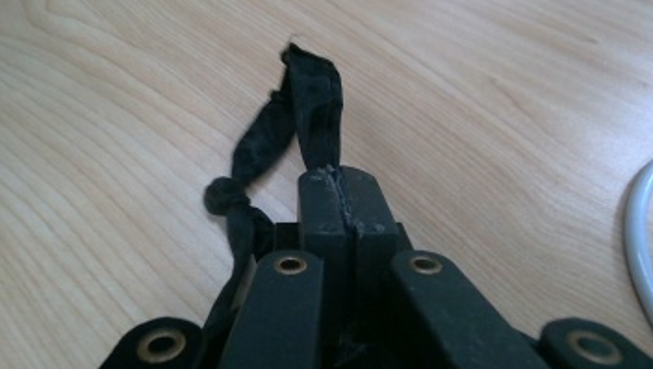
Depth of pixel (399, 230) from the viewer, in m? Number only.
0.093
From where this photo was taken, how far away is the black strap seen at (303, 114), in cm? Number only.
11.6
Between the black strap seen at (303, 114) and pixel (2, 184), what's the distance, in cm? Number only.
11.6
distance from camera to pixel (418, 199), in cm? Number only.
14.6
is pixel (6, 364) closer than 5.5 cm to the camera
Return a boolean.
false
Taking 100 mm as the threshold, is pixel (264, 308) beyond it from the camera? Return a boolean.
false
